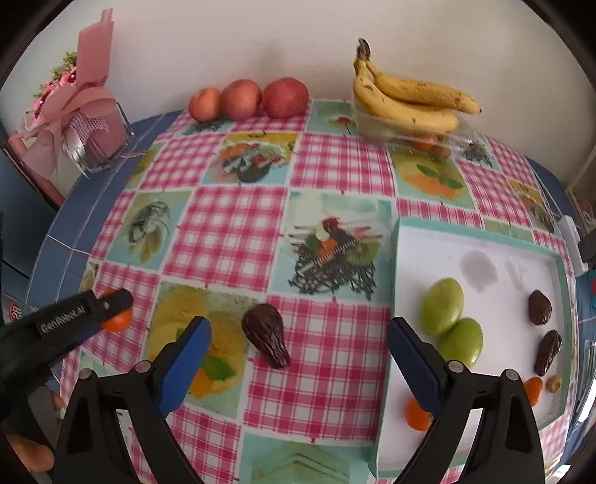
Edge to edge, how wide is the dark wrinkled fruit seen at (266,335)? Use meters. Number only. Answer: 0.027
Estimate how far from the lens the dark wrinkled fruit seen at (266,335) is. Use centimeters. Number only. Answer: 15.8
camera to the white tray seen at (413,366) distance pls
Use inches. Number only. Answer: 3.0
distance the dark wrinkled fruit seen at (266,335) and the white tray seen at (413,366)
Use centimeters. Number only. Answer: 10.8
